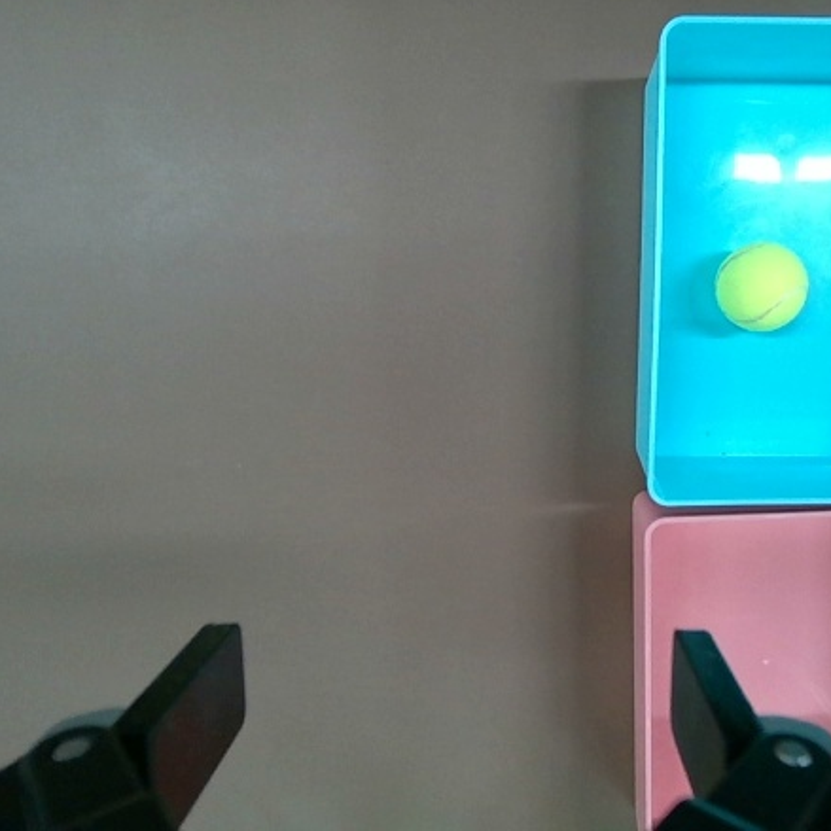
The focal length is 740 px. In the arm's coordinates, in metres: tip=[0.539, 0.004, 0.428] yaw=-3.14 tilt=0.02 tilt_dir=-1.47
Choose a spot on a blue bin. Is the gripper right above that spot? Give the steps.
Blue bin: at (648, 264)
Going straight down, the gripper lands at: (494, 401)
Gap right in the picture ≈ 0.113 m
Gap up in the picture ≈ 0.105 m
Picture right, in the arm's axes = (cos(yaw), sin(yaw)) = (cos(-3.14), sin(-3.14)) = (-1.000, -0.002)
Picture up, in the arm's axes = (-sin(yaw), cos(yaw)) = (0.002, -1.000)
Move = gap right · picture right + gap up · picture up = 0.113 · (-1.000, -0.002) + 0.105 · (0.002, -1.000) = (-0.113, -0.105) m
New position = tip + move = (0.539, 0.004) + (-0.113, -0.105) = (0.426, -0.101) m
Distance to move = √((-0.113)² + (-0.105)²) = 0.154 m
Lined up (within 0.02 m)? 0.154 ≥ 0.02, so no
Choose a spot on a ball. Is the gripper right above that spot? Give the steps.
Ball: at (761, 290)
Going straight down, the gripper lands at: (494, 401)
Gap right in the picture ≈ 0.190 m
Gap up in the picture ≈ 0.085 m
Picture right, in the arm's axes = (cos(yaw), sin(yaw)) = (cos(-3.14), sin(-3.14)) = (-1.000, -0.002)
Picture up, in the arm's axes = (-sin(yaw), cos(yaw)) = (0.002, -1.000)
Move = gap right · picture right + gap up · picture up = 0.190 · (-1.000, -0.002) + 0.085 · (0.002, -1.000) = (-0.190, -0.085) m
New position = tip + move = (0.539, 0.004) + (-0.190, -0.085) = (0.349, -0.081) m
Distance to move = √((-0.190)² + (-0.085)²) = 0.208 m
Lined up (within 0.02 m)? 0.208 ≥ 0.02, so no
